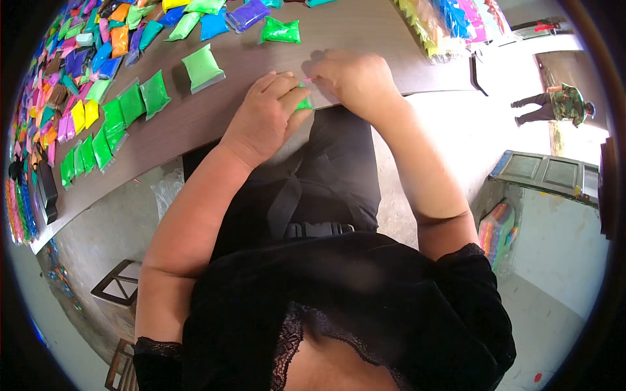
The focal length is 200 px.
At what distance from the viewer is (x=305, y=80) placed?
0.273 meters

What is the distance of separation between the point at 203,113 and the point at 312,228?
9.27 inches

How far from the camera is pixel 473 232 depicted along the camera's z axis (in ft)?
0.690

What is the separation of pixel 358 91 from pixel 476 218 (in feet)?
5.832

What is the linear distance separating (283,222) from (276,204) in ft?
0.087

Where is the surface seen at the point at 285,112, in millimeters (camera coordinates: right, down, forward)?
(-31, -94, 232)

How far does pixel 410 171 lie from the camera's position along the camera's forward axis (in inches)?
9.65

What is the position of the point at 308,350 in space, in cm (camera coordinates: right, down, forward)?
(-0.2, 14.6, 13.8)

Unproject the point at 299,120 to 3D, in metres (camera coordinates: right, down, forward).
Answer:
(-0.015, -0.095, 0.266)

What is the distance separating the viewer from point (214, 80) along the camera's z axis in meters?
0.241

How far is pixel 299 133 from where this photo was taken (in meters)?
0.917

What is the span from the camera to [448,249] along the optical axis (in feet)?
0.668

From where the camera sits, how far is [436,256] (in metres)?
0.208

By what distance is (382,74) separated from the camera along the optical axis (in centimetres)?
20.6

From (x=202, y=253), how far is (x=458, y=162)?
1525 mm

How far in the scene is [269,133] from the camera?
0.233 meters
